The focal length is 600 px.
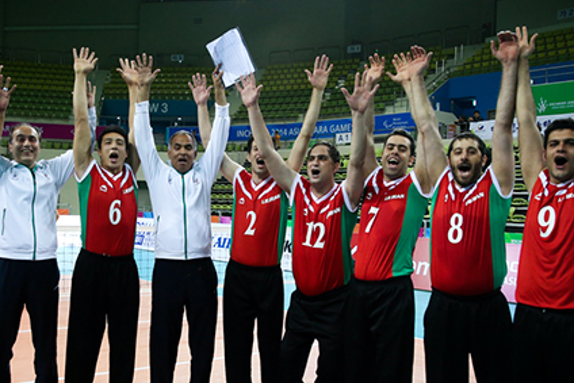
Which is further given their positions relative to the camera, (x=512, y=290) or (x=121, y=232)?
(x=512, y=290)

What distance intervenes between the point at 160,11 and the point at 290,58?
8075 mm

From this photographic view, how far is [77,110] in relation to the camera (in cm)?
502

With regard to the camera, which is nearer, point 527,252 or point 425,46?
point 527,252

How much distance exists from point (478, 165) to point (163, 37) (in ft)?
106

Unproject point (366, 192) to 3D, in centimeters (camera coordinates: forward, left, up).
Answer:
(485, -62, -2)

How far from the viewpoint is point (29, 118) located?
97.7 feet

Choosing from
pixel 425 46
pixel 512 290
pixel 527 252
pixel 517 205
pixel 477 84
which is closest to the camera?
pixel 527 252

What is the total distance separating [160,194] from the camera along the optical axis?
5.11 metres

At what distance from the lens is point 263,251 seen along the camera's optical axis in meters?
5.00

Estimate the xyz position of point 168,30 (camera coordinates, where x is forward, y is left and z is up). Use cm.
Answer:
(3428, 682, 920)

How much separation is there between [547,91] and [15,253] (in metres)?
18.8

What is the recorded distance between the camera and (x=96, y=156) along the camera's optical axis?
5297mm

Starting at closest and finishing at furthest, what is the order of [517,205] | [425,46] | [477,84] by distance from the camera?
[517,205], [477,84], [425,46]

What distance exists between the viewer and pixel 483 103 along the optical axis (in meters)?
25.3

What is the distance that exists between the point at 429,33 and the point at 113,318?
2895 centimetres

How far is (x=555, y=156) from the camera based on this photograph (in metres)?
3.81

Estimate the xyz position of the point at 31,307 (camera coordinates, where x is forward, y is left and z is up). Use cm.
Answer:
(468, 210, -95)

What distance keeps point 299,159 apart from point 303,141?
0.20 meters

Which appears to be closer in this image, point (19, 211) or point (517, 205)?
point (19, 211)

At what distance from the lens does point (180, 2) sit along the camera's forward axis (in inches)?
1354

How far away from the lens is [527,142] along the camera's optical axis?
4012mm

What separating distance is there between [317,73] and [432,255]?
2.00 metres
